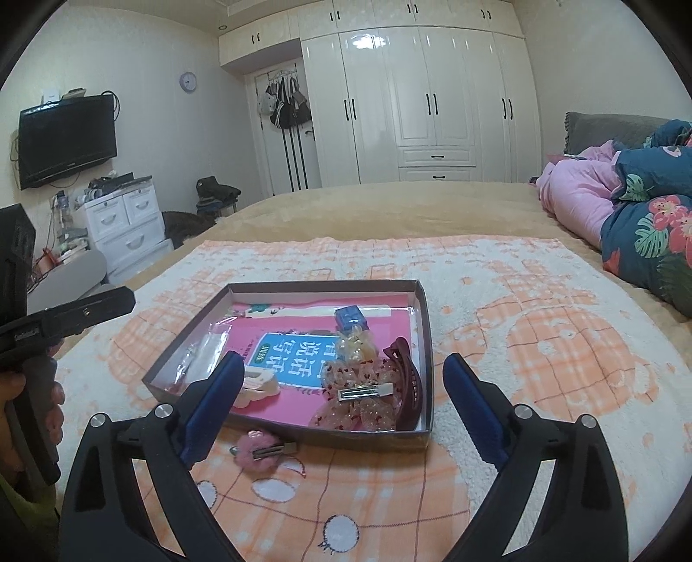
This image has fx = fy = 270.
### Which of point (459, 450) and point (385, 263) is at the front, depth-wise? Answer in JSON.
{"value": "point (459, 450)"}

### I'm trying to figure out if point (232, 353) or point (540, 276) is closer to the camera. Which? Answer in JSON.
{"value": "point (232, 353)"}

### Compute the norm of the vector from point (385, 263) to point (232, 353). Answer in centimetres. No need to be exact. Answer in JSON.
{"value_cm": 39}

### Is point (493, 264) more than 19 cm from where the picture was taken? Answer in JSON.
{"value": true}

### the depth at point (418, 407) in centimetres? No need to be exact. Answer in JSON.
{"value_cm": 20}

### Can you estimate how far point (540, 276) is from point (459, 450) in centimetres? No need to be exact. Answer in JSON.
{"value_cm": 36}

### distance camera point (225, 214)
Answer in centimetres. No need to be exact. Answer in JSON.
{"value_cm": 217}

### Compute the norm of the vector from point (493, 264) to point (225, 214). Answer in centimetres. No need to be exact. Answer in JSON.
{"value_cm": 227}

